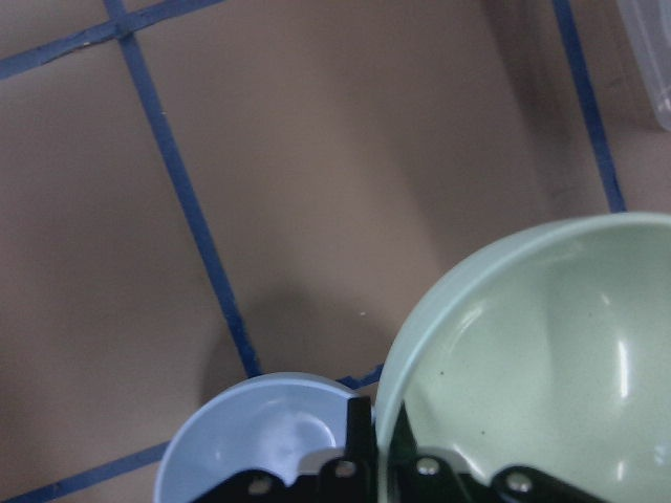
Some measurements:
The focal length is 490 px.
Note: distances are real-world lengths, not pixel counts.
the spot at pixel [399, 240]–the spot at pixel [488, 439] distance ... 0.136m
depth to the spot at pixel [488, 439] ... 0.189m
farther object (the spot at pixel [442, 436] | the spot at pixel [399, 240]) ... the spot at pixel [399, 240]
